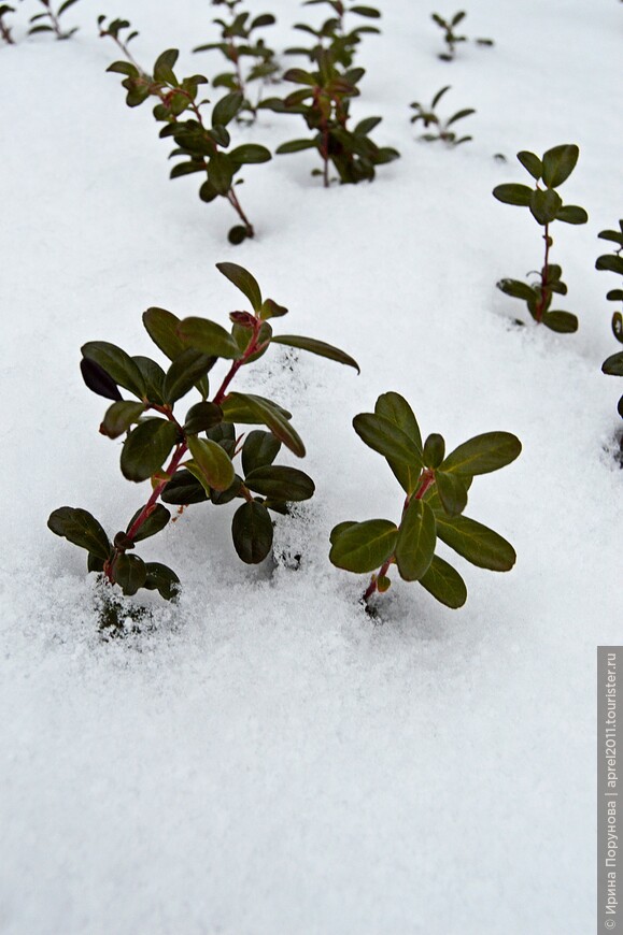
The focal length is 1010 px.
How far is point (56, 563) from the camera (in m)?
0.29
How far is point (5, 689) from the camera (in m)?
0.26
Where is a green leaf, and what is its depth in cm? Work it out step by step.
Pixel: (316, 348)
Opposite edges: (278, 335), (358, 364)
Span in the image = sqrt((358 - 278)^2 + (364 - 335)^2) = 85 px
Physical span ≈ 2.2 cm
Distance = focal length * physical span / span in the image = 1010 * 2.2 / 85 = 26.1 cm
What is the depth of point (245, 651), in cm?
27.6
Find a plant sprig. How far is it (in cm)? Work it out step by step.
Pixel: (193, 437)
Opposite edges: (128, 592), (257, 283)
Span in the image = sqrt((257 - 128)^2 + (592 - 283)^2) = 335 px
Physical span ≈ 8.8 cm
Distance = focal length * physical span / span in the image = 1010 * 8.8 / 335 = 26.5 cm
